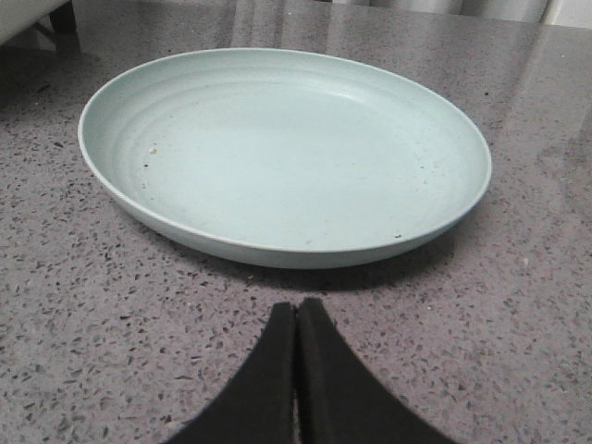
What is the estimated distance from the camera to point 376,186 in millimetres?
239

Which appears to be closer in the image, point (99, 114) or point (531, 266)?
point (531, 266)

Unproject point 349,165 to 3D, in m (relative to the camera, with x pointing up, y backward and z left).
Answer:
(0.026, -0.253, -0.028)

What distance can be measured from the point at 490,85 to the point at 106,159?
1.017 ft

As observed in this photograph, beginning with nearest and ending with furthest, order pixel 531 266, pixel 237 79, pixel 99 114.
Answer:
pixel 531 266, pixel 99 114, pixel 237 79

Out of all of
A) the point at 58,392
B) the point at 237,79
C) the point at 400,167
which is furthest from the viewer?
the point at 237,79

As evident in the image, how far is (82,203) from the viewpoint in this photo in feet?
0.69

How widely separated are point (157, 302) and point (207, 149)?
0.351 ft

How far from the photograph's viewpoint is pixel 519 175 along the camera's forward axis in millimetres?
270

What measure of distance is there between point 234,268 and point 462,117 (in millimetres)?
156

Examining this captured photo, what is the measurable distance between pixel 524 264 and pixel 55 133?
0.25m

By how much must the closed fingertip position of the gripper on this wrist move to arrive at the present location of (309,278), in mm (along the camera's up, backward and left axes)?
(4, -70, -3)

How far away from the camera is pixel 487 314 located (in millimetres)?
182

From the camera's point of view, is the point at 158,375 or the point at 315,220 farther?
the point at 315,220

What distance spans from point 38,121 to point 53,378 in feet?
0.58

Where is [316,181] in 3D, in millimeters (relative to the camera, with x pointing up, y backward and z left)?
(16, -237, -9)

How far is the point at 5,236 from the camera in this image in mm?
189

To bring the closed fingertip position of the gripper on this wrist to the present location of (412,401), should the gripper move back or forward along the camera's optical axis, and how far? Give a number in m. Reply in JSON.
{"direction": "forward", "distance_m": 0.032}

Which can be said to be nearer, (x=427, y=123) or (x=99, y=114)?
(x=99, y=114)

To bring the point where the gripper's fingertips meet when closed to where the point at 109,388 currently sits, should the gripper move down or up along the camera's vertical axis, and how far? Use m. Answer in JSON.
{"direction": "down", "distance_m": 0.023}

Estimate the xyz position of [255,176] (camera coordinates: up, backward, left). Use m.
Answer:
(0.019, -0.236, 0.023)

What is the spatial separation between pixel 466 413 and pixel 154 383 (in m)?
0.10

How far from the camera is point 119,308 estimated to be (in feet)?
0.55

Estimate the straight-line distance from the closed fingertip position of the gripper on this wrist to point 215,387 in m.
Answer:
0.05

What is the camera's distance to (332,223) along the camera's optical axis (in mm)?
213

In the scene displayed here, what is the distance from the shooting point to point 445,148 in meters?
0.26

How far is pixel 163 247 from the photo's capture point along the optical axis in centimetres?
19.3
